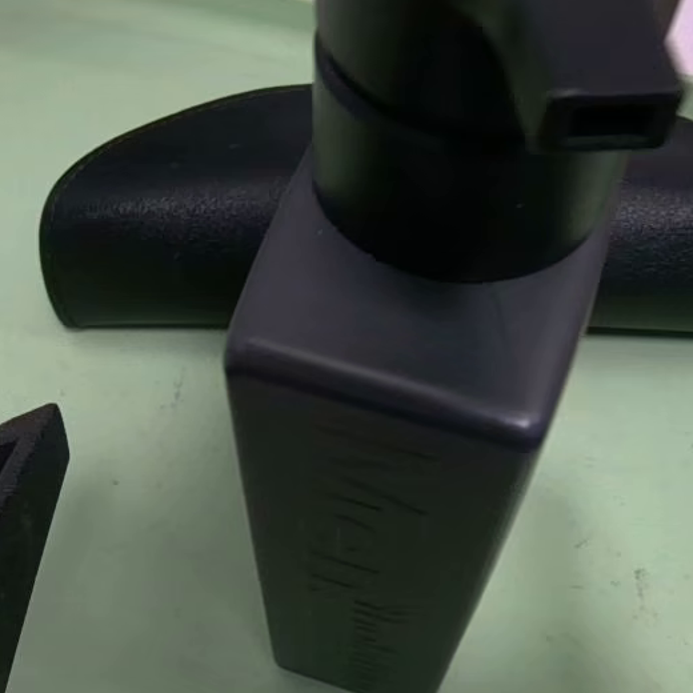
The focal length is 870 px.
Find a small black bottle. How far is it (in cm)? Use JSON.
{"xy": [433, 225], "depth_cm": 8.0}
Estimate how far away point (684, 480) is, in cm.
19.2
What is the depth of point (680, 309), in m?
0.19
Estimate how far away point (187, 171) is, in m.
0.19
